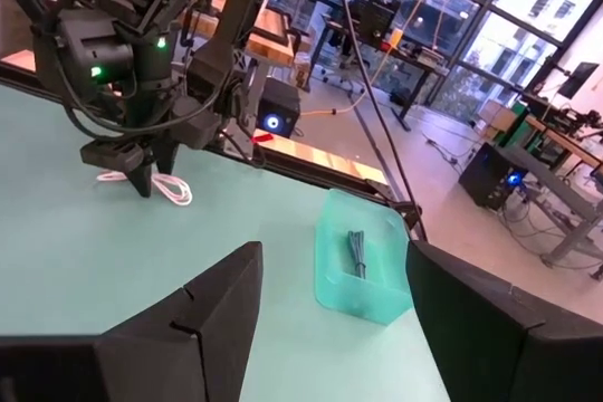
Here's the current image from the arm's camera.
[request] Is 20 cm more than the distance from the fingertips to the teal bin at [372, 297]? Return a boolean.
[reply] false
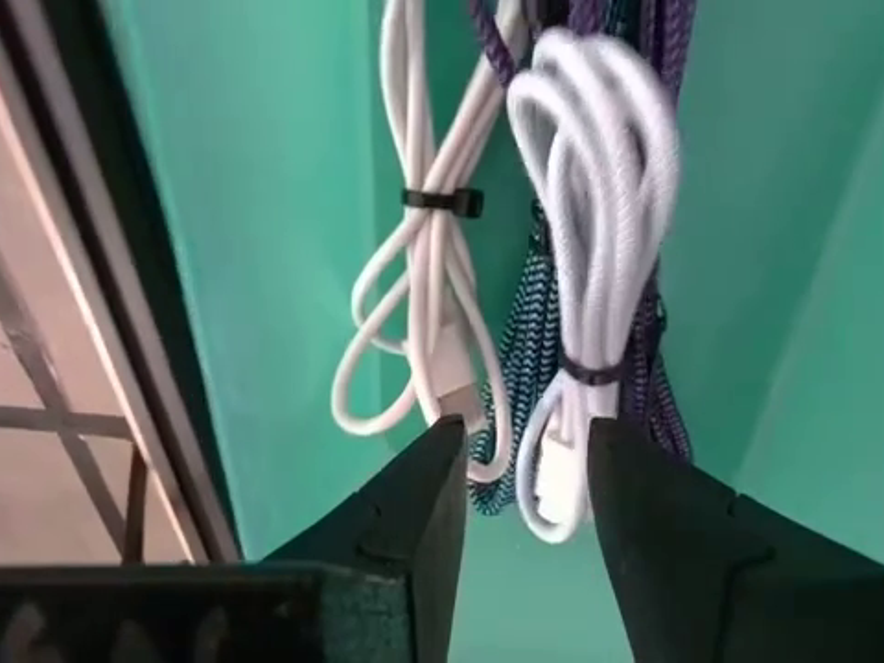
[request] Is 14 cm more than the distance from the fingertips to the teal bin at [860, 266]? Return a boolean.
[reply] true
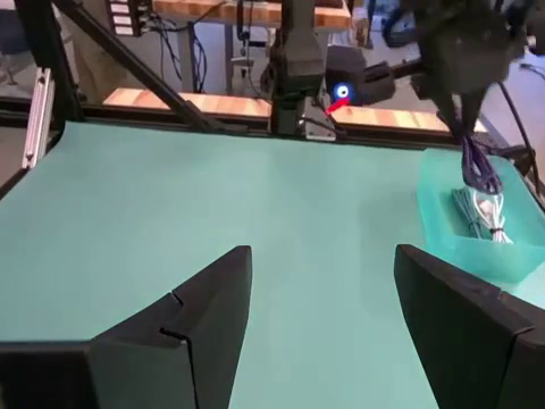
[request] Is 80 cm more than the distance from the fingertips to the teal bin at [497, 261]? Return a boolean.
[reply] true
